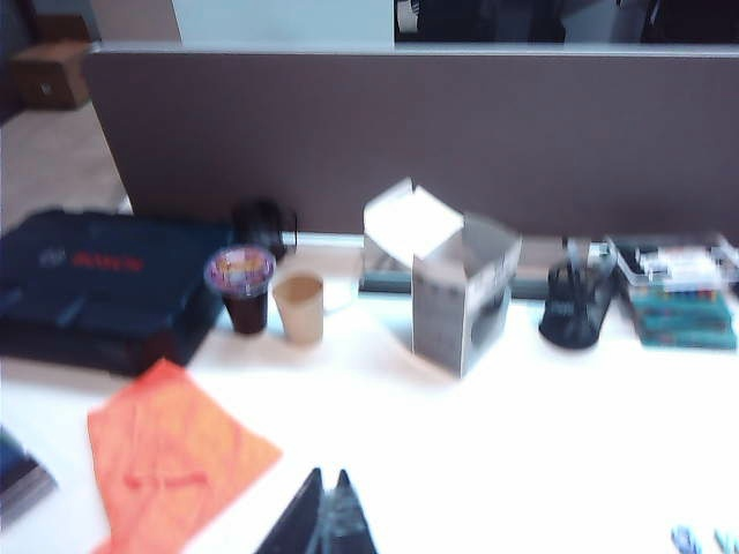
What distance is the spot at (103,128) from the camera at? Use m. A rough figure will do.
0.85 m
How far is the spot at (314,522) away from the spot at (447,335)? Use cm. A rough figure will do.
58 cm
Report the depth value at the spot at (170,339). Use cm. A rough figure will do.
69 cm
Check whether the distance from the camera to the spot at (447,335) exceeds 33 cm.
yep
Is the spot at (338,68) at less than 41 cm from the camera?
nope
